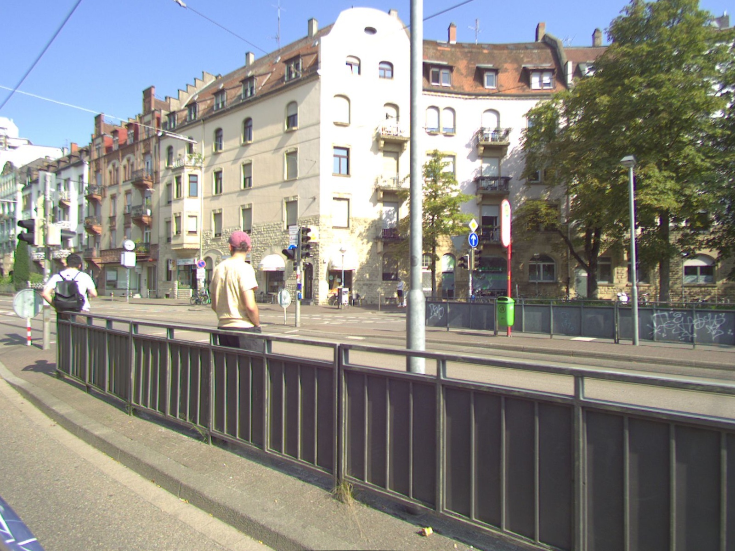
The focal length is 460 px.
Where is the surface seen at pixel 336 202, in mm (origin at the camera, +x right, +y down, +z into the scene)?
(-2089, -4800, 31023)

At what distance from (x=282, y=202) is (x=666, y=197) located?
76.2 ft

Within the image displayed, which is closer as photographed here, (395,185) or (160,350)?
(160,350)

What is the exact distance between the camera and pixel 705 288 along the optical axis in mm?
31852

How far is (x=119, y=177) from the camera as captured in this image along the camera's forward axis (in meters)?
48.3

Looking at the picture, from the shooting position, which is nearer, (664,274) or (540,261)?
(664,274)

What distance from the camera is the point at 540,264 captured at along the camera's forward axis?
111 ft

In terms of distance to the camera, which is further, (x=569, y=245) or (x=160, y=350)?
(x=569, y=245)

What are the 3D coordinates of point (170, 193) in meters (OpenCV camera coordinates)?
(-18.37, -7.50, 42.20)

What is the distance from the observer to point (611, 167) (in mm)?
18019

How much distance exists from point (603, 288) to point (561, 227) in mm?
6874

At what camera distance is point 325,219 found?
1198 inches

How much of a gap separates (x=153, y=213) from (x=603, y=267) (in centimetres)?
3962

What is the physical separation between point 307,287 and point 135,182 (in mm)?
24319

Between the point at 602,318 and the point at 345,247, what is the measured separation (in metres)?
21.5

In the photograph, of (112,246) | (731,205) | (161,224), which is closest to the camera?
(731,205)

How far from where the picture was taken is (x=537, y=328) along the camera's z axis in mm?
11694

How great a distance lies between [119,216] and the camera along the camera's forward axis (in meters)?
48.1

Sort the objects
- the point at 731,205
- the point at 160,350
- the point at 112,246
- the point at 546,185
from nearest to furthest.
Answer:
1. the point at 160,350
2. the point at 731,205
3. the point at 546,185
4. the point at 112,246

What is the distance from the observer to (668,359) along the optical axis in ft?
27.8

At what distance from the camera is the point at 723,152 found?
17.8 m

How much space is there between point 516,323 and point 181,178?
34.3 metres

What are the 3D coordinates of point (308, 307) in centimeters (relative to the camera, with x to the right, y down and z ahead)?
(-379, 201, 2934)
